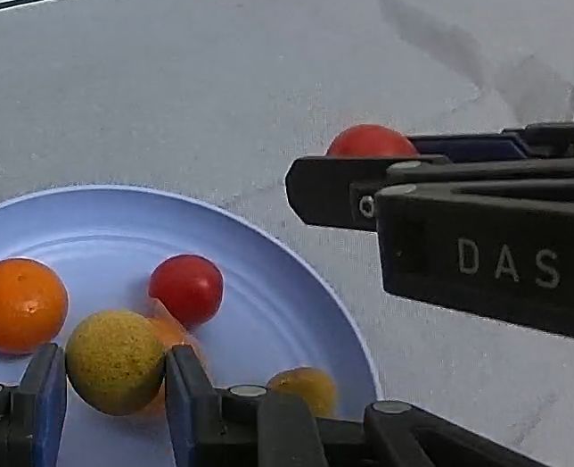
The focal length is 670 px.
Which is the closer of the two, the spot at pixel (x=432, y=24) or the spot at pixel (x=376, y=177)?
the spot at pixel (x=376, y=177)
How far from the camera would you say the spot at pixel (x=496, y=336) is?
35.2 cm
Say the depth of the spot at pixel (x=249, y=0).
49.4 cm
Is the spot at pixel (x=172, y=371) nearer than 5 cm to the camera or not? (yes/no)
no
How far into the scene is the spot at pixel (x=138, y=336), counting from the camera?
14.5 cm
